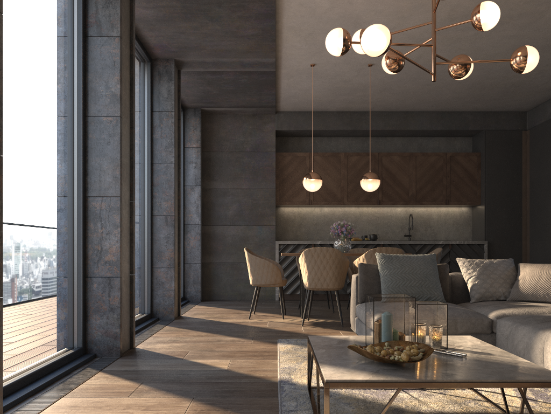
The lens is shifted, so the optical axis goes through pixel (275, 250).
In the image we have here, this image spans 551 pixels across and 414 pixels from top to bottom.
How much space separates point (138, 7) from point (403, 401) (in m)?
4.01

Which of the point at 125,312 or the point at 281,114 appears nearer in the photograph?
the point at 125,312

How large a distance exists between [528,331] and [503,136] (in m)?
5.73

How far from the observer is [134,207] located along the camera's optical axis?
3.91 m

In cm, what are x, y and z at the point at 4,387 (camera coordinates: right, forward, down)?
(-142, 249, 71)

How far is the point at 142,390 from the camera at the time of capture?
2723 mm

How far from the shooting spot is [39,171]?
2.93 m

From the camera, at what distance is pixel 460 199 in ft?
25.8

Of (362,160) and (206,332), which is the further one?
(362,160)

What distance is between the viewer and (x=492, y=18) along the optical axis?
3.23 m

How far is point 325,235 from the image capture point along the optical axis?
8201mm

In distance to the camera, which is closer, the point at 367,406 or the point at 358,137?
the point at 367,406

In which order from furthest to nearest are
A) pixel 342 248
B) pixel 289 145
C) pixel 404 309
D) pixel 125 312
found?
pixel 289 145 → pixel 342 248 → pixel 125 312 → pixel 404 309

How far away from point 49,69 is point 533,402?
136 inches

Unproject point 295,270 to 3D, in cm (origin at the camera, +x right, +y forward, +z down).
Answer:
(32, 763, 32)

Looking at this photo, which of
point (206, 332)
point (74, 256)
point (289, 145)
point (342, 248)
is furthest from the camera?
point (289, 145)

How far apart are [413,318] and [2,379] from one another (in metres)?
1.84

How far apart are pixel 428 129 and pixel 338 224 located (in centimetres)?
312

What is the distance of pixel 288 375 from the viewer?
117 inches

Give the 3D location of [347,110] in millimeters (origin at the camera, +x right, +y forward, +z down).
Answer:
(1169, 7677, -2255)

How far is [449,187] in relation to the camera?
7.85 m

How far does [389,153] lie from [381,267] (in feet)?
14.1

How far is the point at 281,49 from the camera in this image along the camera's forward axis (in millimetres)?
5335
